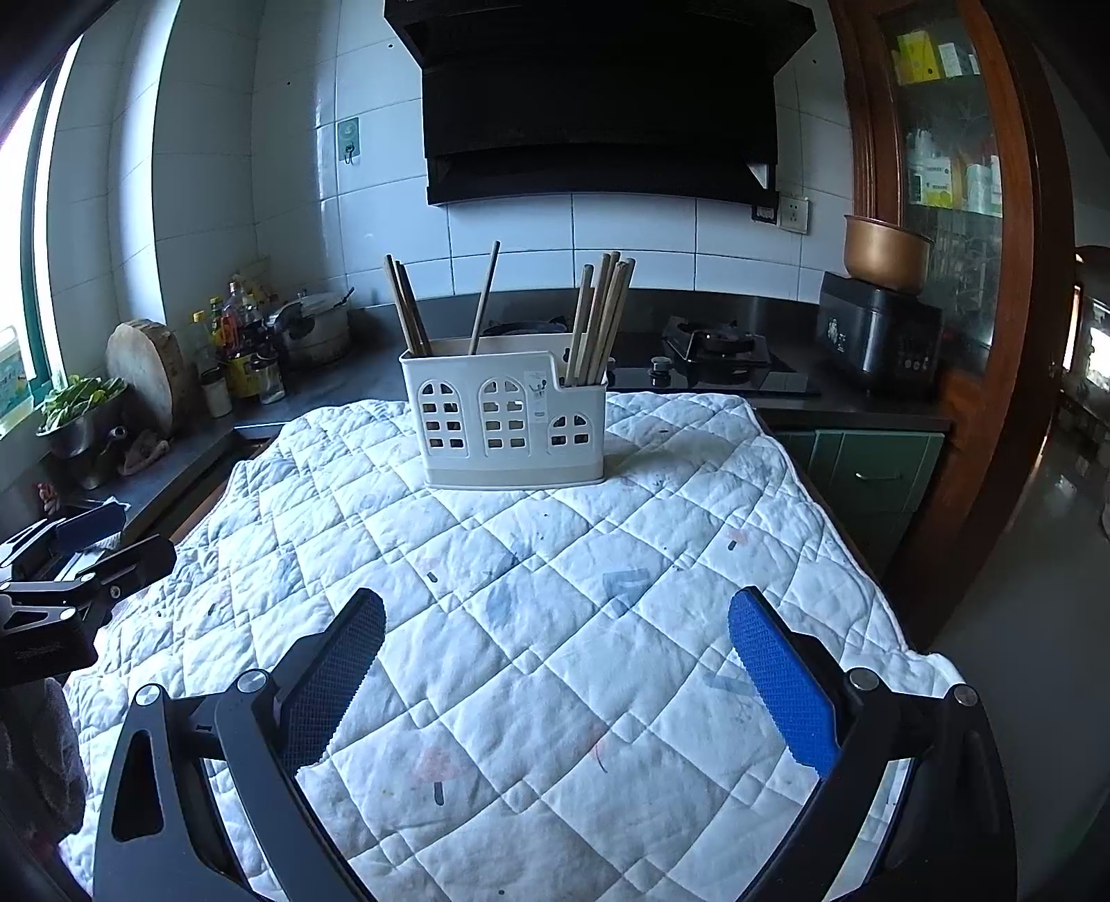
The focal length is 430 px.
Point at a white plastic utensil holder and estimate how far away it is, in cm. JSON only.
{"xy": [494, 415], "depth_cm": 39.5}
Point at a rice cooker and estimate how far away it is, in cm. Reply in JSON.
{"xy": [310, 327], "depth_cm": 89.1}
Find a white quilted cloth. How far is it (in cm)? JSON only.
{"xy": [556, 671], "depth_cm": 25.5}
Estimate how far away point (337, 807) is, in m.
0.161
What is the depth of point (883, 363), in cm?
66.1
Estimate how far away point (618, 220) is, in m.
0.960
